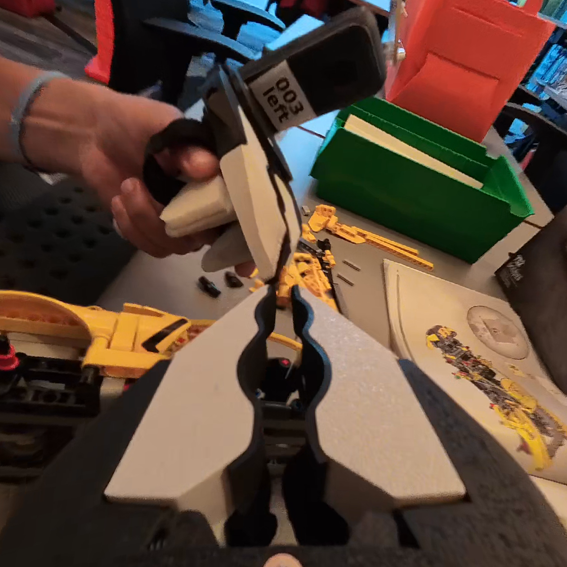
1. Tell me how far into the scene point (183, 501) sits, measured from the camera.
5.9 cm
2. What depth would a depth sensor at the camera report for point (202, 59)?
297.2 cm
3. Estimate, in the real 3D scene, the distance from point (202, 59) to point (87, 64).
86.0 cm
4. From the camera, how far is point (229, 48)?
86.0 cm
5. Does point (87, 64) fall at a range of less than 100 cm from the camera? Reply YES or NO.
NO
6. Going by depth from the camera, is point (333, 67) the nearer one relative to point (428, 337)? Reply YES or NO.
YES
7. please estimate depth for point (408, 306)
42.5 cm
